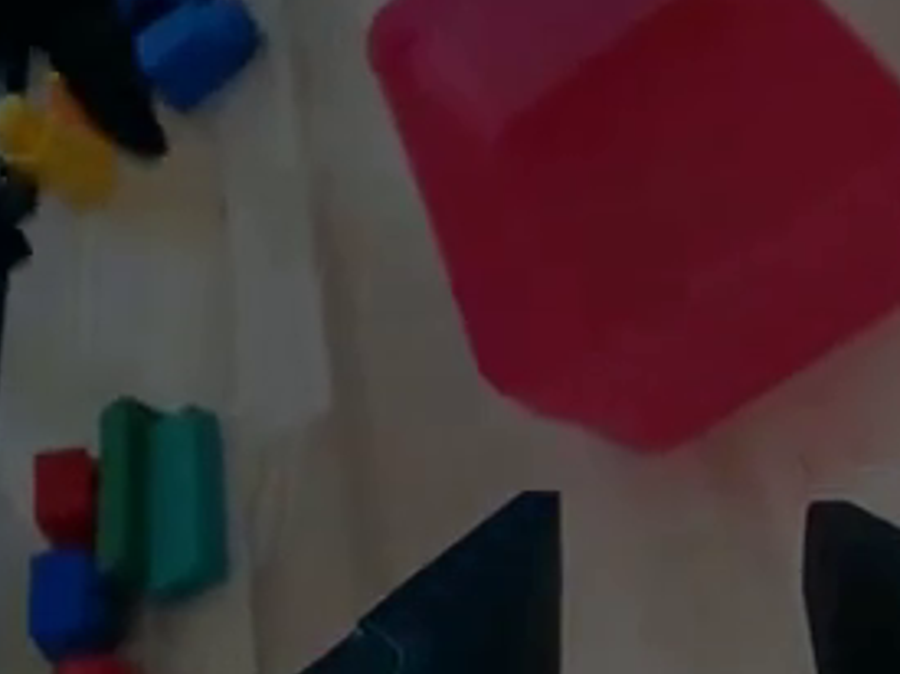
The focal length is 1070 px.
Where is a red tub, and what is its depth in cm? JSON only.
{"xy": [649, 132], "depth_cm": 37.9}
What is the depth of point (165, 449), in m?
0.408
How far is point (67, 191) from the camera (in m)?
0.548
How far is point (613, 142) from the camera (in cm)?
38.7
